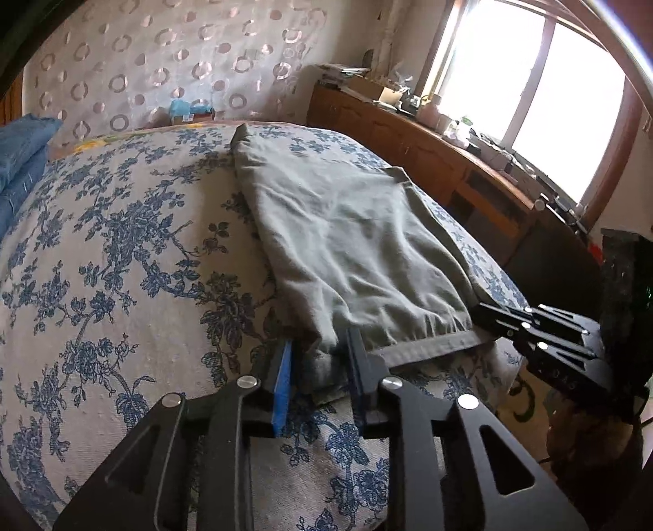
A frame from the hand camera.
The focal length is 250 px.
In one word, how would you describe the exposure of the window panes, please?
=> Overexposed
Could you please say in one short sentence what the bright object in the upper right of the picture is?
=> It is a window with daylight coming through.
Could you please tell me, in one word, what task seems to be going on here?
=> Folding
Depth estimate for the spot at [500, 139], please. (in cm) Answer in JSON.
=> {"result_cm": 112.2}
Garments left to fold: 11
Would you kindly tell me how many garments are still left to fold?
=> 11 garments
